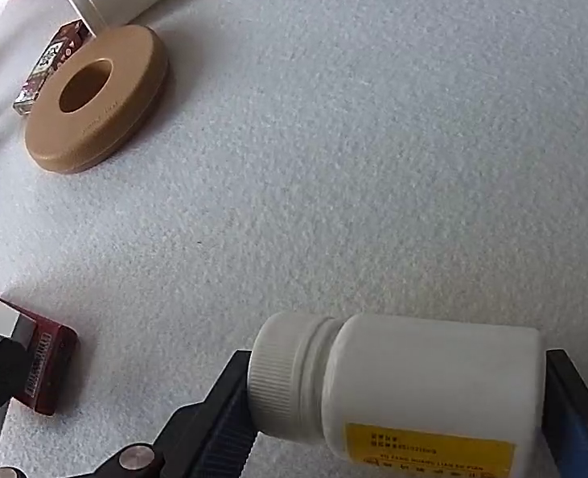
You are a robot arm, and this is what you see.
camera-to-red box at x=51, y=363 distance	6 in.
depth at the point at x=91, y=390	6 in.
